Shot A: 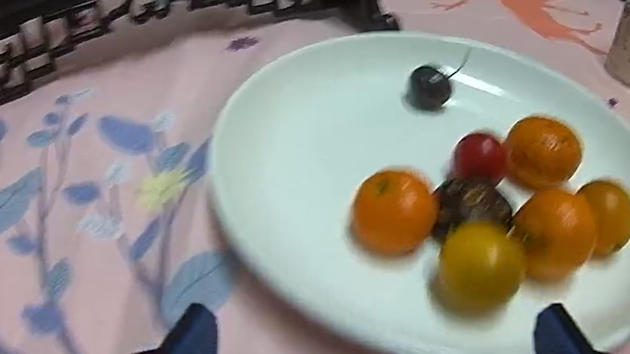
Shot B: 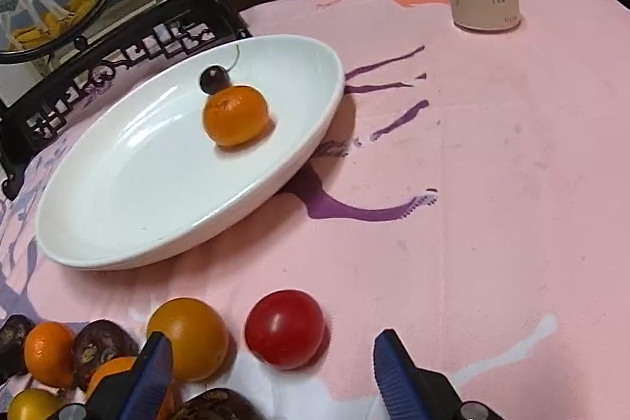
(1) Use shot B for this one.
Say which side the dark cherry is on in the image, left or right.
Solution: Left.
